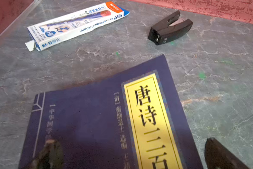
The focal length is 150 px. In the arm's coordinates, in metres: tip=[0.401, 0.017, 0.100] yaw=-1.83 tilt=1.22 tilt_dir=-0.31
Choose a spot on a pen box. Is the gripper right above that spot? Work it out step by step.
Pen box: pixel (76, 26)
Spot straight below the gripper: (130, 152)
Gap right in the picture ~ -0.099 m
Gap up in the picture ~ 0.203 m
Picture right, in the arm's axes = (cos(yaw), sin(yaw)) = (cos(-1.83), sin(-1.83)) = (-0.256, -0.967)
Picture up, in the arm's axes = (-sin(yaw), cos(yaw)) = (0.967, -0.256)
Move = gap right * picture right + gap up * picture up = -0.099 * (-0.256, -0.967) + 0.203 * (0.967, -0.256) = (0.222, 0.044) m
Goal = tip + move = (0.401, 0.017) + (0.222, 0.044) = (0.623, 0.061) m
Distance to move = sqrt(0.222**2 + 0.044**2) = 0.226 m
Lined up (within 0.02 m)? 0.226 >= 0.02, so no
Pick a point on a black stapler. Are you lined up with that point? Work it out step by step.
Black stapler: pixel (170, 29)
Spot straight below the gripper: (130, 152)
Gap right in the picture ~ 0.081 m
Gap up in the picture ~ 0.217 m
Picture right, in the arm's axes = (cos(yaw), sin(yaw)) = (cos(-1.83), sin(-1.83)) = (-0.256, -0.967)
Picture up, in the arm's axes = (-sin(yaw), cos(yaw)) = (0.967, -0.256)
Move = gap right * picture right + gap up * picture up = 0.081 * (-0.256, -0.967) + 0.217 * (0.967, -0.256) = (0.189, -0.134) m
Goal = tip + move = (0.401, 0.017) + (0.189, -0.134) = (0.590, -0.117) m
Distance to move = sqrt(0.189**2 + (-0.134)**2) = 0.232 m
Lined up (within 0.02 m)? 0.232 >= 0.02, so no
